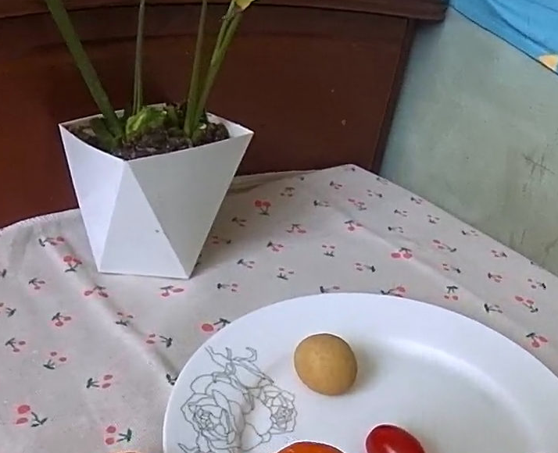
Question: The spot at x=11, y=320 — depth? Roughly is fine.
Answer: Around 30 cm.

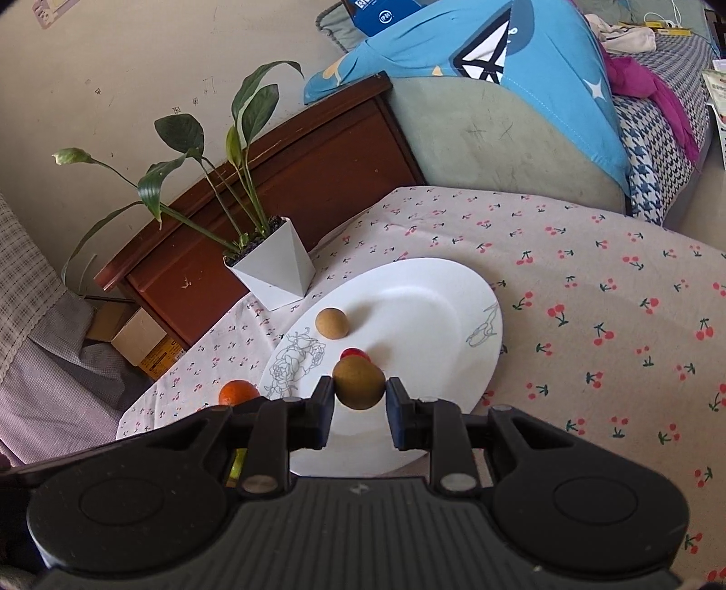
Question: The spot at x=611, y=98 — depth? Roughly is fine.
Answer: Around 21 cm.

